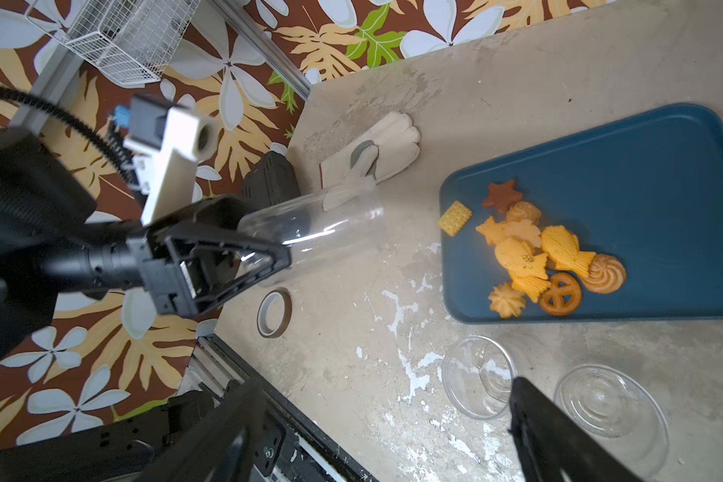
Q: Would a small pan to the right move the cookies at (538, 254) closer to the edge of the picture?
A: no
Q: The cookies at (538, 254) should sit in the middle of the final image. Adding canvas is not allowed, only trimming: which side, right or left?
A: left
